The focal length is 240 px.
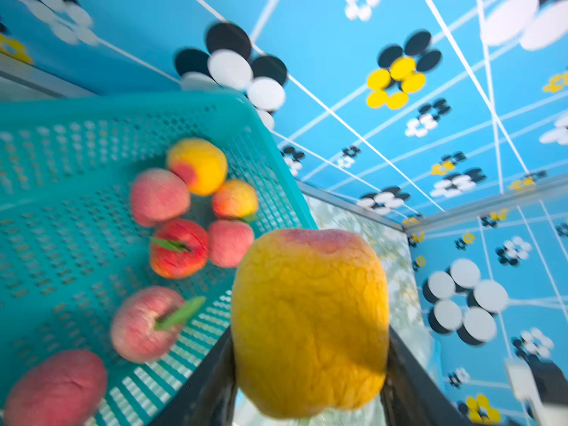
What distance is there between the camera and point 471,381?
2.093ft

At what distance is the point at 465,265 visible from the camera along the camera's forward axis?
701 millimetres

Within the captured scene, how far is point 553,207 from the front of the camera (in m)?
0.566

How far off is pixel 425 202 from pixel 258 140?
1.735ft

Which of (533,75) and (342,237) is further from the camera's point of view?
(533,75)

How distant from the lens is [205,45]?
0.283 m

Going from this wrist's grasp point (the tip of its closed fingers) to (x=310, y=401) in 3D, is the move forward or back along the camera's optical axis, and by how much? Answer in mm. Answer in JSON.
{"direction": "back", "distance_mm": 25}

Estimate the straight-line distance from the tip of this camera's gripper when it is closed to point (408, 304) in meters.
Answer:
0.730

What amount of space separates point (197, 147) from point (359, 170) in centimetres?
33.5

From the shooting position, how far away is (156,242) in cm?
29.5

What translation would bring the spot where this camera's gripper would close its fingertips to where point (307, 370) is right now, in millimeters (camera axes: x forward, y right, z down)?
(-25, -2, -2)

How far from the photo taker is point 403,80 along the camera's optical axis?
31.4 cm

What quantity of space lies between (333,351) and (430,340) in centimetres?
84.5

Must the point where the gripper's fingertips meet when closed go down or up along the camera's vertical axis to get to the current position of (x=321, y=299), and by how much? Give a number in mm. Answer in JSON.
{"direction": "up", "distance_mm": 20}

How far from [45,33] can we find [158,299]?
0.301m

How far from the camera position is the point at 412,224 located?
0.804 meters

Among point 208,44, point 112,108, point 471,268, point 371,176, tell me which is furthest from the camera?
point 471,268

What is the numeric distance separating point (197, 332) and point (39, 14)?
362mm

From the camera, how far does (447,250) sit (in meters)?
0.748

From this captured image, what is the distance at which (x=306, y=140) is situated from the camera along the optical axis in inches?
16.95

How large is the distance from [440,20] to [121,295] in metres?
0.470

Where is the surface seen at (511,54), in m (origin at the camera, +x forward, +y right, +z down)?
(0.282, 0.304, -0.198)

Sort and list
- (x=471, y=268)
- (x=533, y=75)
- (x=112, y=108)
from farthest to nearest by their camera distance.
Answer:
(x=471, y=268), (x=533, y=75), (x=112, y=108)

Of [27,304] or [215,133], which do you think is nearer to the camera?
[27,304]

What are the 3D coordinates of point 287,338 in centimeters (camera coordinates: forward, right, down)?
(7.5, 0.1, 3.6)

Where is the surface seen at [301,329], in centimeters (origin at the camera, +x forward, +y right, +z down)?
(7.5, 0.6, 3.3)
